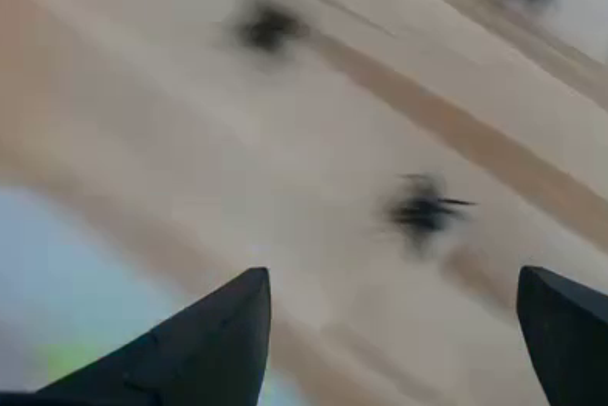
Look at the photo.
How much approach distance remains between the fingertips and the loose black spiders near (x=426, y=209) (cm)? The loose black spiders near (x=426, y=209): 9.3 centimetres.
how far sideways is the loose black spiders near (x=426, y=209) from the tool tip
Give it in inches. Maybe 0.7 inches to the right.
